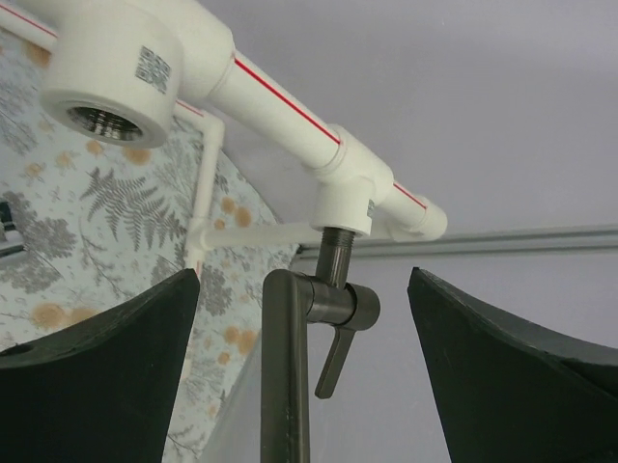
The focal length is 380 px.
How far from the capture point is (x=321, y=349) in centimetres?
67.1

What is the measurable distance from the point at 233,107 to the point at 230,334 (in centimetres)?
53.9

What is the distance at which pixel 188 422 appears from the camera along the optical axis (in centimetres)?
56.4

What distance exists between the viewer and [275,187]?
701mm

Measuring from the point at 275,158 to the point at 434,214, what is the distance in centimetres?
37.8

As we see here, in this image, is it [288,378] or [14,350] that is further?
[288,378]

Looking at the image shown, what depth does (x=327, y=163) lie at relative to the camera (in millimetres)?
208

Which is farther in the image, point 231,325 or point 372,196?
point 231,325

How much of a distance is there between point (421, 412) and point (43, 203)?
1.809 feet

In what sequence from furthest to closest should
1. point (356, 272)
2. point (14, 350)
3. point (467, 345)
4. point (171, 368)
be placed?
point (356, 272) > point (171, 368) > point (467, 345) > point (14, 350)

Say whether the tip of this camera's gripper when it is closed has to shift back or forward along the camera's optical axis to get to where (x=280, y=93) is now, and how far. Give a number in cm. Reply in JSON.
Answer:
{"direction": "forward", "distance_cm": 2.1}

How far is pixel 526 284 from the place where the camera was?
55.5 cm

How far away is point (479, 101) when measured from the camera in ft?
1.465

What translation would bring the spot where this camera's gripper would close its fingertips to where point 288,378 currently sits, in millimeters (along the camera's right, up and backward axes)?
(-7, -53, -33)

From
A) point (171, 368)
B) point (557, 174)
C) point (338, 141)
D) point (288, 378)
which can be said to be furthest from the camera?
point (557, 174)

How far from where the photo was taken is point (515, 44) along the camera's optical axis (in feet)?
1.267

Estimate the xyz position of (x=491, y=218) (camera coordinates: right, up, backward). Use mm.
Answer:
(289, 22, -589)

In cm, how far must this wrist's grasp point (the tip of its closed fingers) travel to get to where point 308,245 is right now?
67.3

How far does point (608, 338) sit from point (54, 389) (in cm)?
58.6

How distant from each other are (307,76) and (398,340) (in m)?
0.420

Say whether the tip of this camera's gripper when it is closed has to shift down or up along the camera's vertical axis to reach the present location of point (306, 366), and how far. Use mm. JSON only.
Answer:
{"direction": "down", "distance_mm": 49}

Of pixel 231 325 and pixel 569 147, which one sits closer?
pixel 569 147

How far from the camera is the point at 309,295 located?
0.203 meters

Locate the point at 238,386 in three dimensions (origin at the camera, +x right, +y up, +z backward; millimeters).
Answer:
(-118, -264, -649)

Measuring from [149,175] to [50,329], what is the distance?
0.233 metres

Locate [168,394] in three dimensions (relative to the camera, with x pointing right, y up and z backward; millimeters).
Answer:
(-43, -51, -117)

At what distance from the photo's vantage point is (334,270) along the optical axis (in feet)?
0.734
